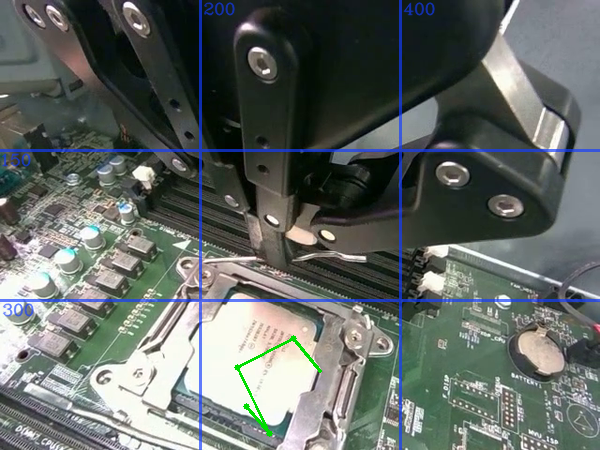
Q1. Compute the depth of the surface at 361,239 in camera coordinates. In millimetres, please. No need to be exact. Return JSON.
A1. {"result_mm": 105}

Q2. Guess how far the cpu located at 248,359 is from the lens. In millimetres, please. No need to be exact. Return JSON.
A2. {"result_mm": 140}

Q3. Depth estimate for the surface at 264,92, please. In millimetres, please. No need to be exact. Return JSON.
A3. {"result_mm": 69}

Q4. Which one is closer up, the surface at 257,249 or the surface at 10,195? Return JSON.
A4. {"result": "surface at 257,249"}

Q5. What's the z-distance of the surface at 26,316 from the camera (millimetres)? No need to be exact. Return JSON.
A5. {"result_mm": 145}

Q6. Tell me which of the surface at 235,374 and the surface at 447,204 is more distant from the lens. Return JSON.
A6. {"result": "surface at 235,374"}

